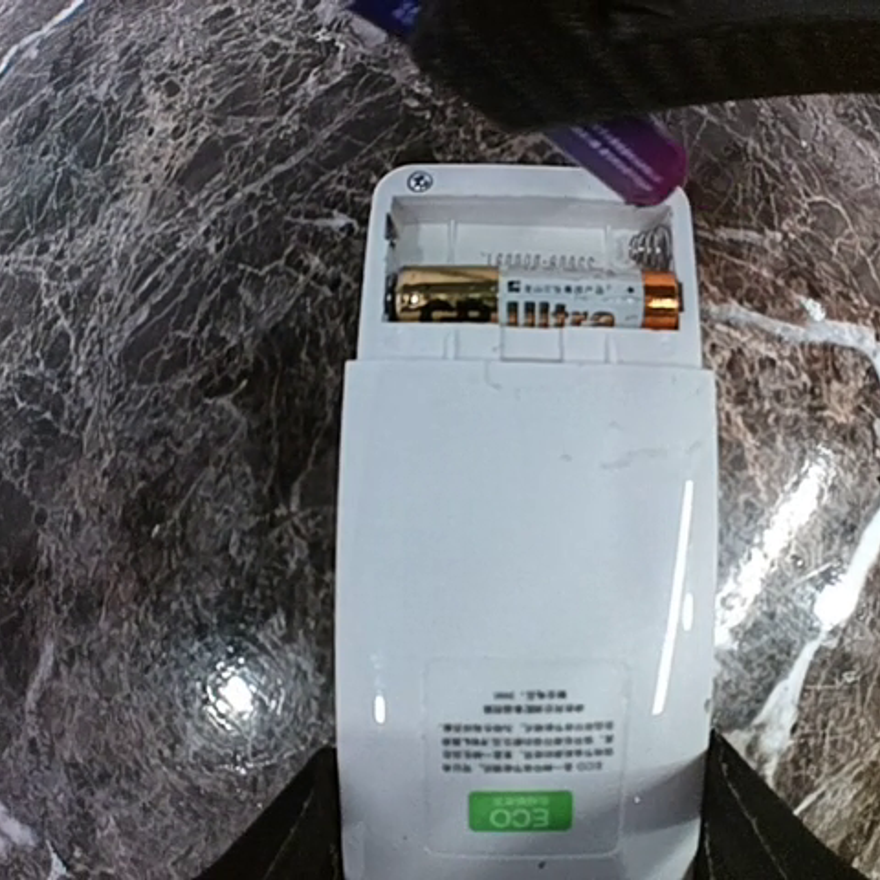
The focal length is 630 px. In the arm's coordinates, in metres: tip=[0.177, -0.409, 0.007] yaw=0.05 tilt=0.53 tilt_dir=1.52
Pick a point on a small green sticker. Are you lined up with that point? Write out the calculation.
Small green sticker: pixel (494, 811)
Where the gripper would land: (519, 775)
Gap right in the image: about -0.005 m
Gap up in the image: about 0.001 m
Image right, in the arm's axes = (cos(yaw), sin(yaw)) = (cos(0.05), sin(0.05)) = (0.999, 0.050)
Image up, in the arm's axes = (-sin(yaw), cos(yaw)) = (-0.050, 0.999)
Move = gap right * image right + gap up * image up = -0.005 * (0.999, 0.050) + 0.001 * (-0.050, 0.999) = (-0.005, 0.001) m
Goal = tip + move = (0.177, -0.409) + (-0.005, 0.001) = (0.172, -0.408) m
Distance to move = sqrt((-0.005)^2 + 0.001^2) = 0.005 m
Lined up (within 0.02 m)? 0.005 < 0.02, so yes
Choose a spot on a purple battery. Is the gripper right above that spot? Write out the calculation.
Purple battery: pixel (633, 154)
Where the gripper would land: (519, 775)
Gap right in the image: about 0.011 m
Gap up in the image: about 0.082 m
Image right, in the arm's axes = (cos(yaw), sin(yaw)) = (cos(0.05), sin(0.05)) = (0.999, 0.050)
Image up, in the arm's axes = (-sin(yaw), cos(yaw)) = (-0.050, 0.999)
Move = gap right * image right + gap up * image up = 0.011 * (0.999, 0.050) + 0.082 * (-0.050, 0.999) = (0.007, 0.082) m
Goal = tip + move = (0.177, -0.409) + (0.007, 0.082) = (0.184, -0.327) m
Distance to move = sqrt(0.007^2 + 0.082^2) = 0.082 m
Lined up (within 0.02 m)? 0.082 >= 0.02, so no
